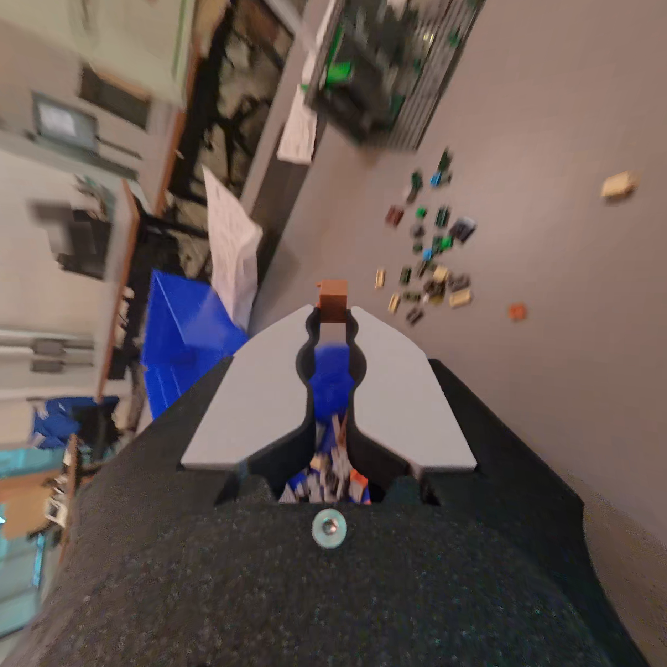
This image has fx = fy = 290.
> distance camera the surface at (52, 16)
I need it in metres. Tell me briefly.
Looks like 0.24 meters.
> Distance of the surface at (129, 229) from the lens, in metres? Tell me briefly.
Looks like 1.39 meters.
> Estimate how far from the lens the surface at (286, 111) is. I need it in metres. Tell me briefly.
I'd say 0.46 meters.
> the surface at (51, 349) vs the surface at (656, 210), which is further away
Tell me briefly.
the surface at (51, 349)
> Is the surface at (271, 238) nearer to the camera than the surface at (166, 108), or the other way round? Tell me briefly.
The surface at (271, 238), I think.
